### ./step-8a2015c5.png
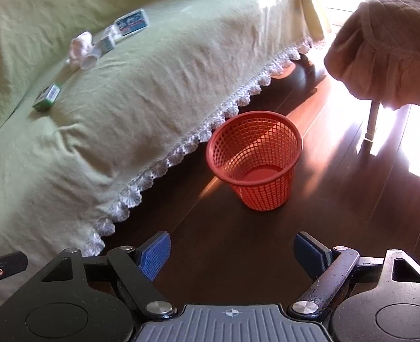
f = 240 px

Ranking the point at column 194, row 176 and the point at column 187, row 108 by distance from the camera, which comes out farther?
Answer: The point at column 194, row 176 is the farther one.
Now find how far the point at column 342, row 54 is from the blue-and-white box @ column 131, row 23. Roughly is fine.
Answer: Looks like 20 inches.
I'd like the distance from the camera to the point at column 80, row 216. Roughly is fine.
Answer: About 20 inches from the camera.
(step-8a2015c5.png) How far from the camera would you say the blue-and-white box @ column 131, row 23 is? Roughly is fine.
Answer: About 22 inches from the camera.
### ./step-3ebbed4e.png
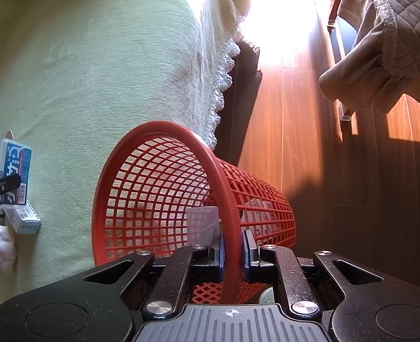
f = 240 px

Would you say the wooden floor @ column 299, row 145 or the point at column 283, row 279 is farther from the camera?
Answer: The wooden floor @ column 299, row 145 is further away.
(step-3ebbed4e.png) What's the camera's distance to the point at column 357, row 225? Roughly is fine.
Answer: Its depth is about 23 inches.
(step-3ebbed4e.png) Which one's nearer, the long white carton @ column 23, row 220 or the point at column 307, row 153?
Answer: Closer: the long white carton @ column 23, row 220
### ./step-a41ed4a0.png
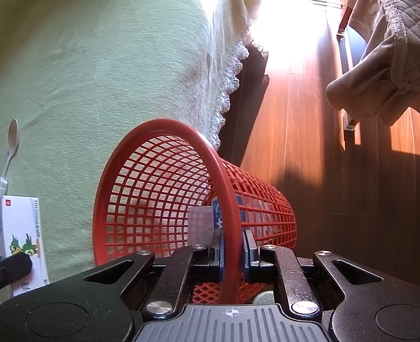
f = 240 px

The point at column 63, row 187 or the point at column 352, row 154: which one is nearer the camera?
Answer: That would be the point at column 63, row 187.
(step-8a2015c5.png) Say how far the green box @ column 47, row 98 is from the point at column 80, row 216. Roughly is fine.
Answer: Close to 12 inches.
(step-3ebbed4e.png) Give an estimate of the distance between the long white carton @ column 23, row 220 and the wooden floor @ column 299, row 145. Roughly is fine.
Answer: ~26 inches
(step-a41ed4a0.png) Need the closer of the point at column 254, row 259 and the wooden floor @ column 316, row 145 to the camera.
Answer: The point at column 254, row 259 is in front.
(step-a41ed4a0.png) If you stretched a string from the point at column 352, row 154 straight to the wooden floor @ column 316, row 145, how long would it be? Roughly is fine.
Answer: Roughly 4 inches.
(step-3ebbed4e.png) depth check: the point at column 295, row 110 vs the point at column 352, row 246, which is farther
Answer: Farther: the point at column 295, row 110
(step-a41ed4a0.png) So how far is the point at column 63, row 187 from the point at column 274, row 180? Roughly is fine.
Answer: It comes to 21 inches.
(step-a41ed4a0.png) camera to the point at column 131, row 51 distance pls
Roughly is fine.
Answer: Close to 13 inches.
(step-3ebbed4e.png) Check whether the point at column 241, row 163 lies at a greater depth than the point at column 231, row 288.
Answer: yes
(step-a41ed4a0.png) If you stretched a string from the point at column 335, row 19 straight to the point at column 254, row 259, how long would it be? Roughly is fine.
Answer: approx 39 inches
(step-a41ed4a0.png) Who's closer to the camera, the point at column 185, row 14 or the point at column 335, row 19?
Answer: Closer: the point at column 185, row 14
